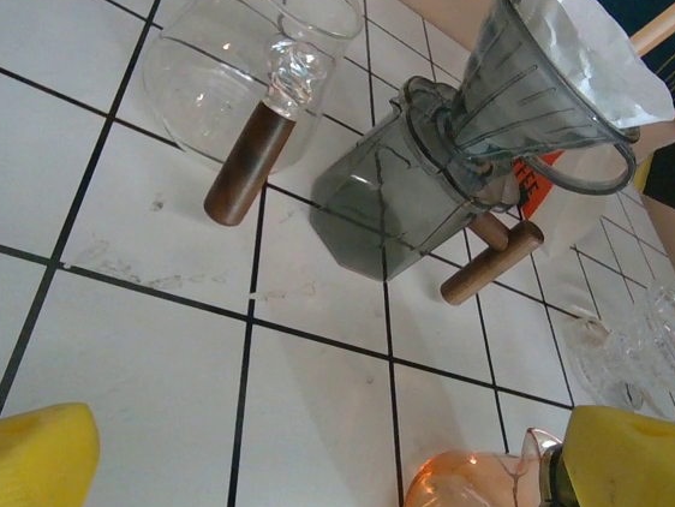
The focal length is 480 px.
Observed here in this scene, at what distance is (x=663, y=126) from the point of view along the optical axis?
80.6 cm

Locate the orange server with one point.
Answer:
(472, 499)

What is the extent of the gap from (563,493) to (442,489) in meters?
0.093

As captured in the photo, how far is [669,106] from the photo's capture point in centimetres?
22.5

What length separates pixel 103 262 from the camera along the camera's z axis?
226 millimetres

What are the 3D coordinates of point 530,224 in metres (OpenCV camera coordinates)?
(0.121, -0.018, 0.301)

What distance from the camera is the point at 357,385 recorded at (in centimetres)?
28.0

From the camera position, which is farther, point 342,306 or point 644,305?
point 644,305

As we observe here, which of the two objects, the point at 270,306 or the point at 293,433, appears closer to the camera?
the point at 293,433

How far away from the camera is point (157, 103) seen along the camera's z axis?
0.954 feet

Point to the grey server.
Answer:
(393,204)

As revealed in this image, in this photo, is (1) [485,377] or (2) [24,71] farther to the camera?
(1) [485,377]

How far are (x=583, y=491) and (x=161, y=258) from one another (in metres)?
0.211

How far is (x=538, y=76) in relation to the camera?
204 millimetres

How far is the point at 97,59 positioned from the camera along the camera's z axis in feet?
0.926

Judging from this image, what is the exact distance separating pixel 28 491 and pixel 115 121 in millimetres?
239

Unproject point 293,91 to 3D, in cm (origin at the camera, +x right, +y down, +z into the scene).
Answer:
(-2.0, -7.5, 21.9)

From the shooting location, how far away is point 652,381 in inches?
15.47

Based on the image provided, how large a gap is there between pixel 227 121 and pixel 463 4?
1.495 feet
